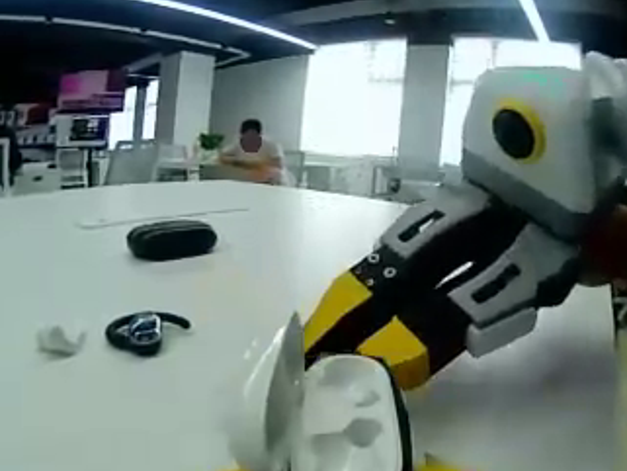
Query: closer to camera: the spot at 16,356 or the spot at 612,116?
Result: spot at 612,116
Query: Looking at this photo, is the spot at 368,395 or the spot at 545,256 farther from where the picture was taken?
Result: spot at 545,256
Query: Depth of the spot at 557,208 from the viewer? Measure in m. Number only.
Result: 0.15
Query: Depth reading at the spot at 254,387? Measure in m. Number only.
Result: 0.08
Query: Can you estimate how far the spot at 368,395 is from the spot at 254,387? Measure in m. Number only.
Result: 0.04
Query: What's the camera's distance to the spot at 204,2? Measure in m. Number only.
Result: 4.07
